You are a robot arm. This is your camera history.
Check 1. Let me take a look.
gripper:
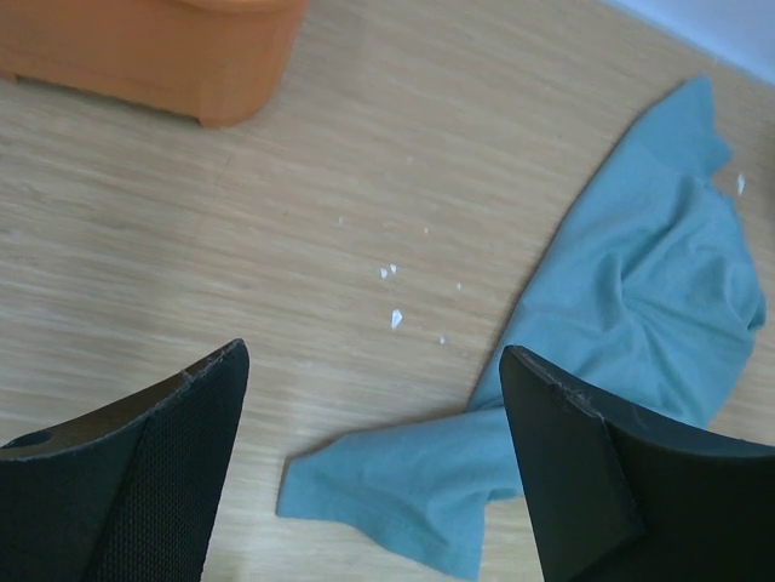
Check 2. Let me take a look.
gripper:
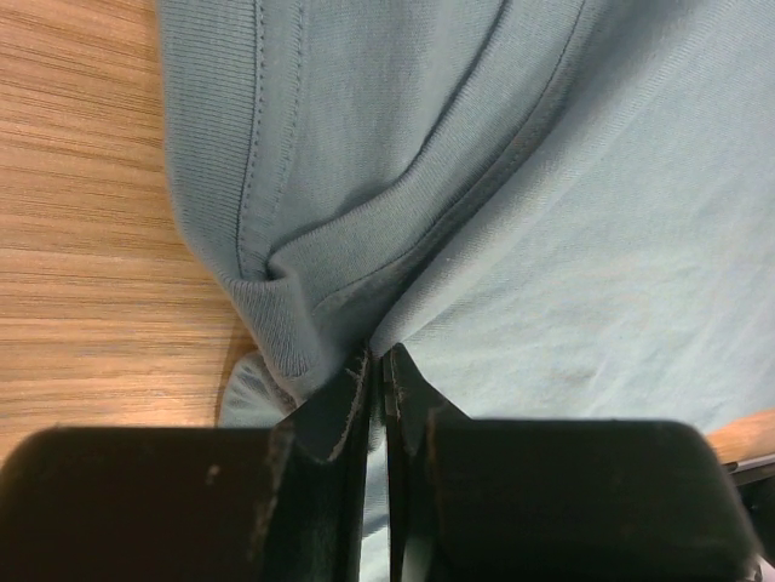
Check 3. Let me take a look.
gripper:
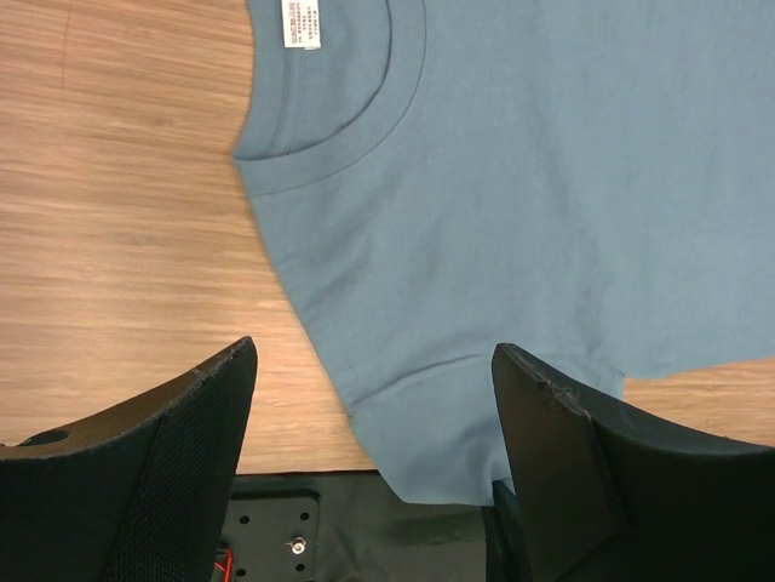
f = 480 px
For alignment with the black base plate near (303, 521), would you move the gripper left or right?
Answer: left
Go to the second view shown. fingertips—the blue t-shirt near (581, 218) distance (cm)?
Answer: 7.7 cm
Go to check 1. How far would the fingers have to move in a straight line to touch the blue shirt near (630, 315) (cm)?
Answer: 38.5 cm
